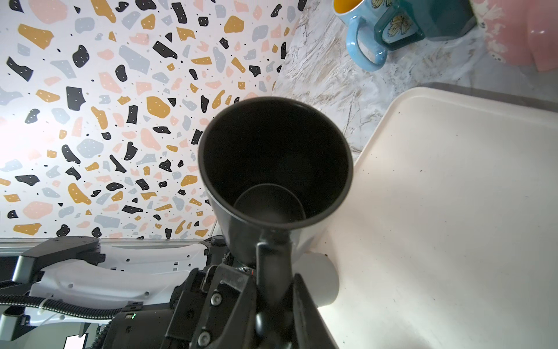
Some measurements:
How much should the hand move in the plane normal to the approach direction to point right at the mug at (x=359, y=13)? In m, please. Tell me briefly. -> Move 0.119 metres to the right and 0.149 metres up.
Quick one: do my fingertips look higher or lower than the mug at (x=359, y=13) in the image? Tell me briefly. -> In the image, the fingertips appear lower than the mug at (x=359, y=13).
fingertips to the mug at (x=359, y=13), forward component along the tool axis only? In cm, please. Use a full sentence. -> The gripper's remaining advance to be level with the mug at (x=359, y=13) is 26.6 centimetres.
